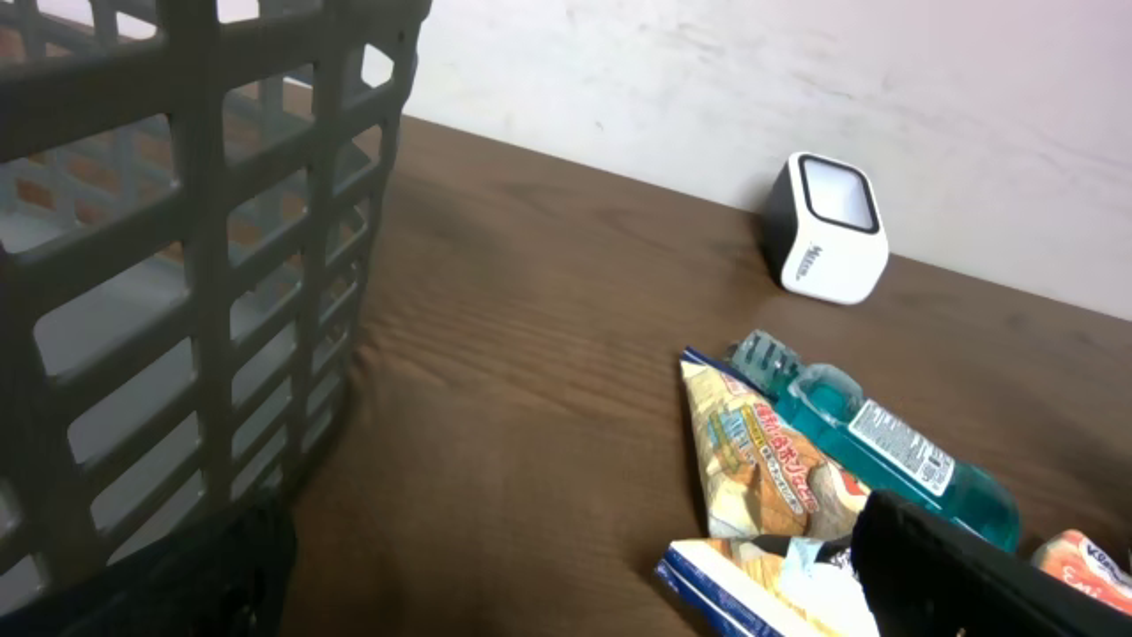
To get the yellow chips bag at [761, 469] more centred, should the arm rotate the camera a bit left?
no
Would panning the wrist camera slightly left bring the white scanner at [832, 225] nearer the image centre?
no
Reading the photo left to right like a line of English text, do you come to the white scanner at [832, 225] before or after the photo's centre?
after
